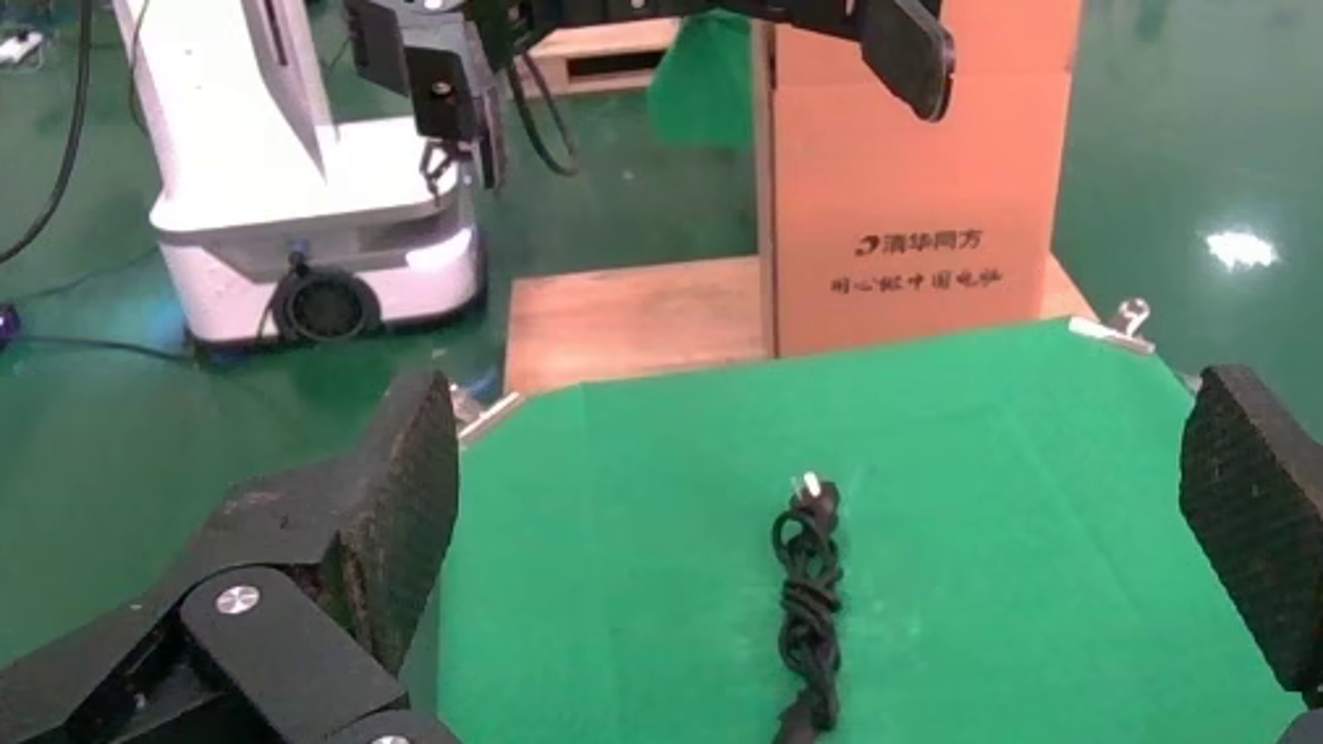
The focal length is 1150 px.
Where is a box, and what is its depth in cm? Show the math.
Pixel: (905, 203)
Endpoints: (757, 136), (1064, 127)
Span in pixels = sqrt((1064 - 757)^2 + (136 - 127)^2) = 307 px
True span: about 41.2 cm
Distance = focal length * true span / span in pixels = 1150 * 41.2 / 307 = 154.3 cm
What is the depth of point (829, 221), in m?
1.603
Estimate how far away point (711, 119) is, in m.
2.157
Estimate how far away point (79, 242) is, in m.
2.812
